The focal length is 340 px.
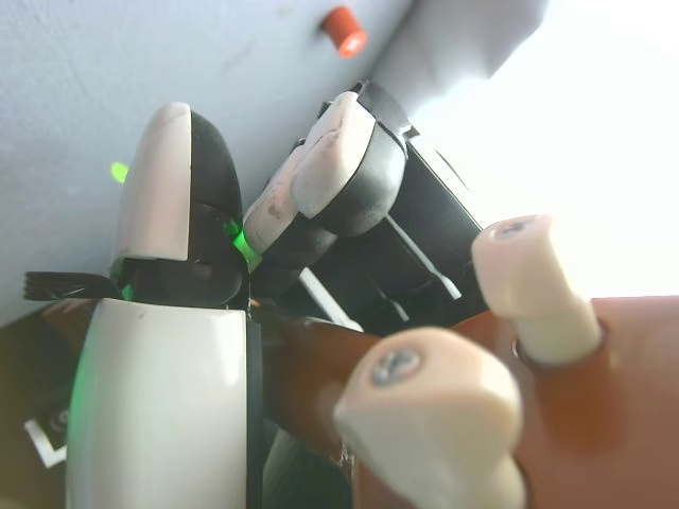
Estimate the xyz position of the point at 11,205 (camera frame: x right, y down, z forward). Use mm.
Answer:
(-310, -53, 299)

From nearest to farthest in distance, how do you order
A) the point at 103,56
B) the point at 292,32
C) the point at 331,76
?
the point at 103,56 → the point at 292,32 → the point at 331,76

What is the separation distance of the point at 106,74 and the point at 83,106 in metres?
0.03

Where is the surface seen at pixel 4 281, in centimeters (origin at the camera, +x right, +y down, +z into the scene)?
(-42.8, 2.1, 40.4)

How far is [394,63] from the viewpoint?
0.42 metres

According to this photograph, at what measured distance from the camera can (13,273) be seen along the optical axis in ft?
1.30

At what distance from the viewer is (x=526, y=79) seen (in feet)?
1.12

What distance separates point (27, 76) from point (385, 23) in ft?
1.02

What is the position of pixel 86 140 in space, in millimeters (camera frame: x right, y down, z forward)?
(-226, -103, 281)

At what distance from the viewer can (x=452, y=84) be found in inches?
15.05

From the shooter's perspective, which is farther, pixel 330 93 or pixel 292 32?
pixel 330 93

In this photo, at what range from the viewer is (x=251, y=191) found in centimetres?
58.8

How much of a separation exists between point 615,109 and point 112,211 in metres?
0.54

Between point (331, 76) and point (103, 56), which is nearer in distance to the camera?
point (103, 56)

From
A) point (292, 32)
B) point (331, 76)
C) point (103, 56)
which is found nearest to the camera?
point (103, 56)

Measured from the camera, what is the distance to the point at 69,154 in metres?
0.28

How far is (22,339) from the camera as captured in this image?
0.51 m

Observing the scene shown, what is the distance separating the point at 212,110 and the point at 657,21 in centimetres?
38.7

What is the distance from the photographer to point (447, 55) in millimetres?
366

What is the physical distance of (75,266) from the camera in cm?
47.5

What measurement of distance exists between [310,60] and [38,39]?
0.22 meters

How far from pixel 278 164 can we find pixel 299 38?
251 millimetres

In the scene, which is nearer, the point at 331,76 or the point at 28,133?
the point at 28,133
